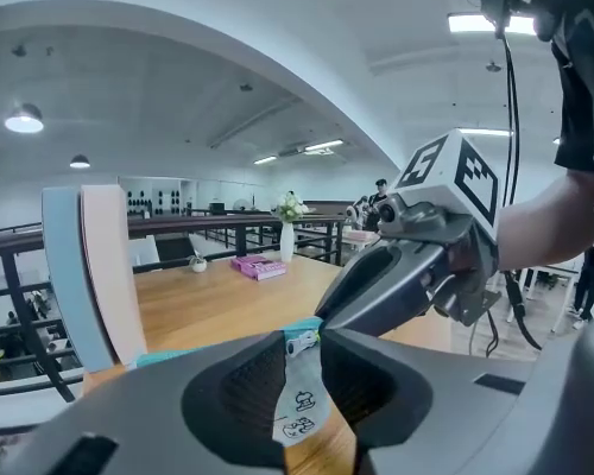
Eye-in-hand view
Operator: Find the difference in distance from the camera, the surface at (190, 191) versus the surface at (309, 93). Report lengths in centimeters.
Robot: 384 cm.
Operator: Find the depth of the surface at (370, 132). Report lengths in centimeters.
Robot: The camera is 221 cm from the surface at (370, 132).
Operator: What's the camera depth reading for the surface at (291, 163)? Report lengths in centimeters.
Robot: It's about 555 cm away.
